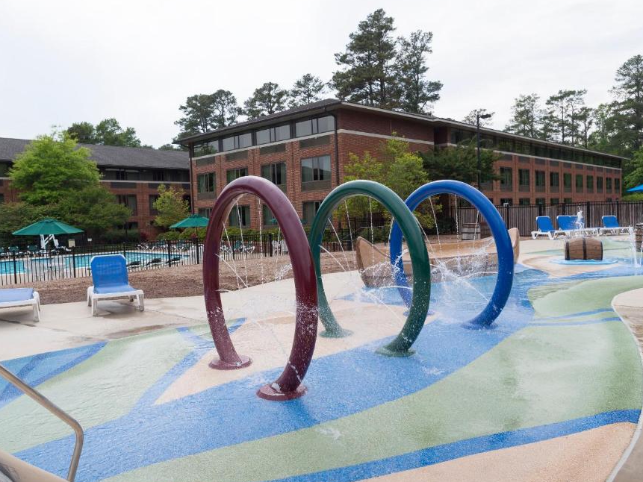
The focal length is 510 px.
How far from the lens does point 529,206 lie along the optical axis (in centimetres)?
3659

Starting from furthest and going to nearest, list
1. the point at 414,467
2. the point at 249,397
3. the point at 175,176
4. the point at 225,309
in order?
the point at 175,176
the point at 225,309
the point at 249,397
the point at 414,467

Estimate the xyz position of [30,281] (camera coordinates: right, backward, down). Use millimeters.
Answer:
(-10534, -18162, 1471)

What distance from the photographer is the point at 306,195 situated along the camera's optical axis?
39.0 meters

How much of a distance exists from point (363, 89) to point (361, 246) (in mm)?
55083

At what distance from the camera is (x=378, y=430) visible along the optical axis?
15.5 feet

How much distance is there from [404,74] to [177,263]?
173 feet

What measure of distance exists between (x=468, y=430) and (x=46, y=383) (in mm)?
5102

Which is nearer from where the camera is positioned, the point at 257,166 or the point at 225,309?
the point at 225,309

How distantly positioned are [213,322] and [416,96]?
2578 inches

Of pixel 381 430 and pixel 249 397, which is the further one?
pixel 249 397

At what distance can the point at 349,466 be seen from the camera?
406cm

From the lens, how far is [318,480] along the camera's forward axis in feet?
12.6

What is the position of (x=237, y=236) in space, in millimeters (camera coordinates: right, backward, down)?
(-6300, -38220, -310)

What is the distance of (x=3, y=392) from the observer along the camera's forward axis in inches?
245

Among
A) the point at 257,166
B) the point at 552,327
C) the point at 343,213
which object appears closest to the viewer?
the point at 552,327

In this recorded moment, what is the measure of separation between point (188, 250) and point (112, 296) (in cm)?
1628

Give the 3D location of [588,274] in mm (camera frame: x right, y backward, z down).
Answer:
(7291, -14168, 931)

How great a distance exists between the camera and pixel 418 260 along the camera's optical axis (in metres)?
6.50

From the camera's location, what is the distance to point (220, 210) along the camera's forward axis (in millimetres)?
6622

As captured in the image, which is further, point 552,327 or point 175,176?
point 175,176

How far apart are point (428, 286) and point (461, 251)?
41.8ft

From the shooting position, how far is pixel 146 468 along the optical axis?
413cm
